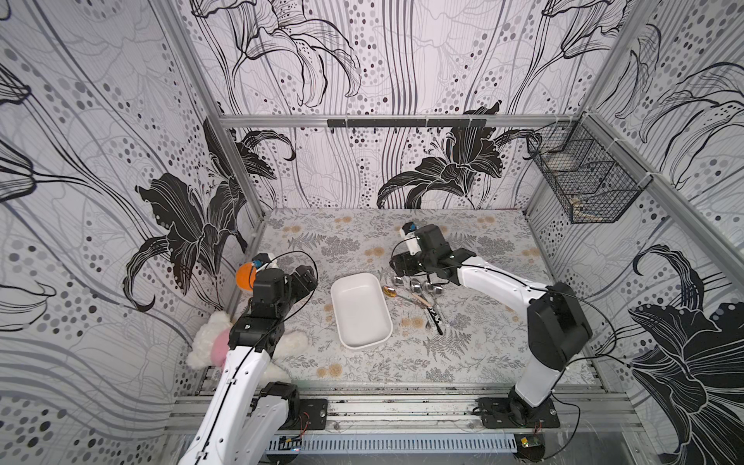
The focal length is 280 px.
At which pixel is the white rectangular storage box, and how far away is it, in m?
(362, 311), 0.940 m
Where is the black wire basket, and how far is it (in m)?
(586, 169), 0.911 m
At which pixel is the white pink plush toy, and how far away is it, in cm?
(213, 341), 77.8 cm
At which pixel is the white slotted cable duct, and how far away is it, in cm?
(457, 441), 71.6 cm
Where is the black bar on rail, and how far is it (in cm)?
(331, 123), 92.4 cm
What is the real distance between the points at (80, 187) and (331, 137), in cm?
67.4
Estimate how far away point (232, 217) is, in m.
1.071
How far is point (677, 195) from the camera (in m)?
0.638
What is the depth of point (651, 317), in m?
0.705
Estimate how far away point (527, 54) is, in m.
0.807
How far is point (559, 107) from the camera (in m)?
0.929
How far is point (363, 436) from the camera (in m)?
0.722
